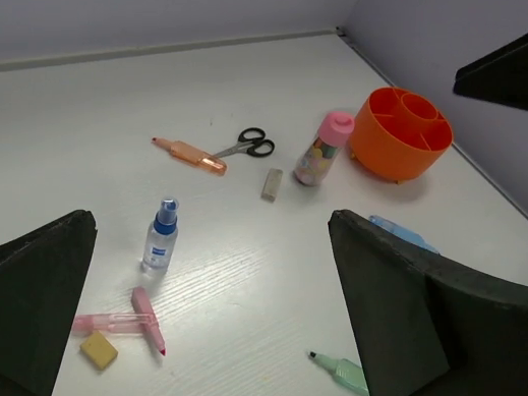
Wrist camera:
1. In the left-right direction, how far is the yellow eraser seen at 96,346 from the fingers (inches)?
4.8 inches to the left.
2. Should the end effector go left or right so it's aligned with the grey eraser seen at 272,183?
Right.
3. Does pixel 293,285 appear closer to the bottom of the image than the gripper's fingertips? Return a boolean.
True.
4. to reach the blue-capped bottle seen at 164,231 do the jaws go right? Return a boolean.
False
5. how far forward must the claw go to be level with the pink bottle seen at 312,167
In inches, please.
11.2 inches.
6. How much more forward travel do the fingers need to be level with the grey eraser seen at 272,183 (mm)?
276 millimetres.
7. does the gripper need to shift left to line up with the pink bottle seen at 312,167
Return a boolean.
False
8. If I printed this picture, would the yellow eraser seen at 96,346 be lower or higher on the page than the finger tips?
Lower.
